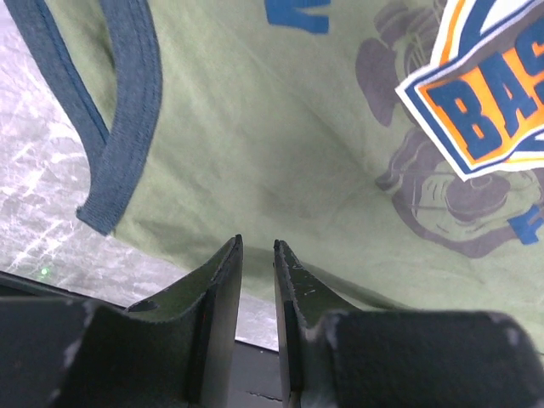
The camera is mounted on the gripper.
The sideways correction needed to align the end effector with the navy-edged strap @ (31, 14) is 7.7 cm to the left.
Projected onto the approach axis, the distance from the fingertips to the navy-edged strap @ (31, 14) comes to 4.0 cm.
